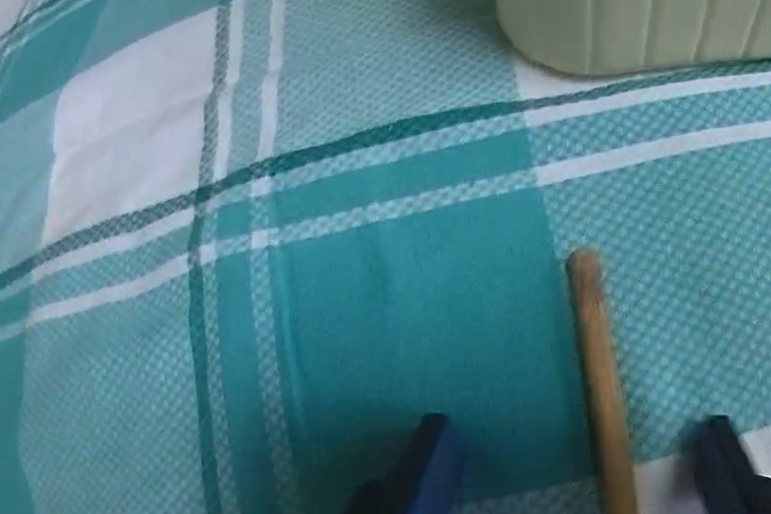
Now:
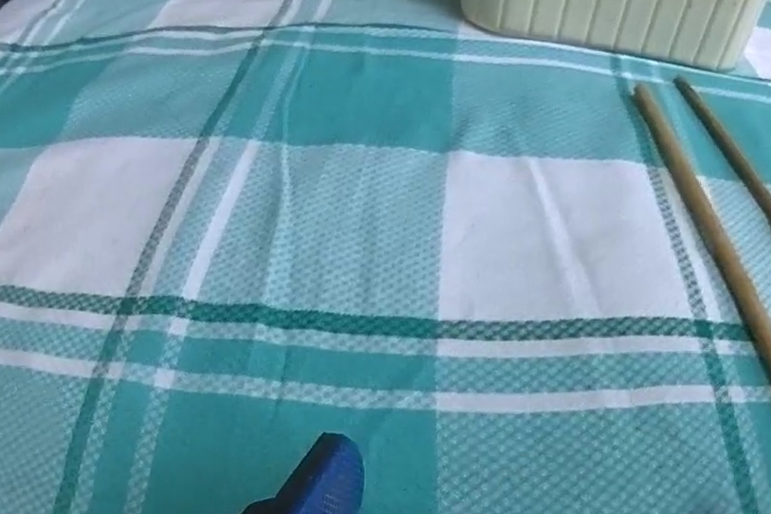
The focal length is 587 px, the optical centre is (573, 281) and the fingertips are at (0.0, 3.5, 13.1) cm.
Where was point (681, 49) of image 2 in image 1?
out of view
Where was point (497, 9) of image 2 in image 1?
[581, 48]
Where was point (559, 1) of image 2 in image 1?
[697, 13]
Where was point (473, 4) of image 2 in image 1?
[530, 34]
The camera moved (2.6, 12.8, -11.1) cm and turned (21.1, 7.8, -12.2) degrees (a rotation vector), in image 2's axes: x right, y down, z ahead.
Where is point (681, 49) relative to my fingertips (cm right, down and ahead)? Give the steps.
Same point in image 1: out of view, so can't triangulate
Estimated depth ≈ 28.9 cm
Right of the camera ≈ 5.7 cm
Down from the camera ≈ -12.2 cm
From the fingertips = (right, down, depth) − fingertips = (5.7, -12.2, 28.9) − (0.0, 3.5, 13.1) = (5.7, -15.7, 15.8) cm
Would the fingertips close on that exact spot? no
